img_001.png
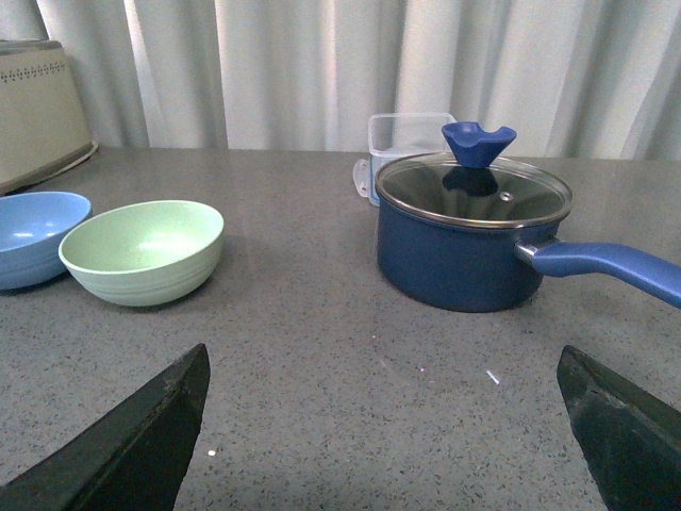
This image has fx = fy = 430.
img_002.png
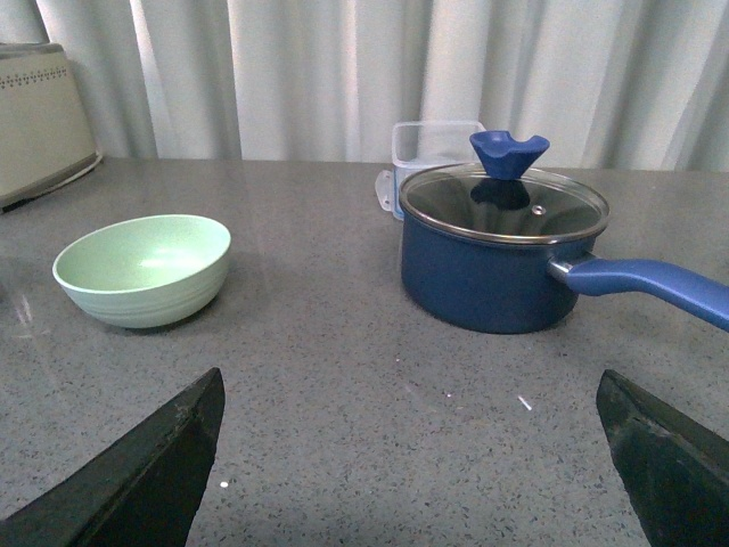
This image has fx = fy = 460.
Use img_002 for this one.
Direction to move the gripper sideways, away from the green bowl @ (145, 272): right.
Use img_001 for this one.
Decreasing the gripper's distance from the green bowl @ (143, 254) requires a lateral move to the left.
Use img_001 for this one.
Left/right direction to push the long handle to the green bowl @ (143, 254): left.
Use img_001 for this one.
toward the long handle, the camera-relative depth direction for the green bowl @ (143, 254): closer
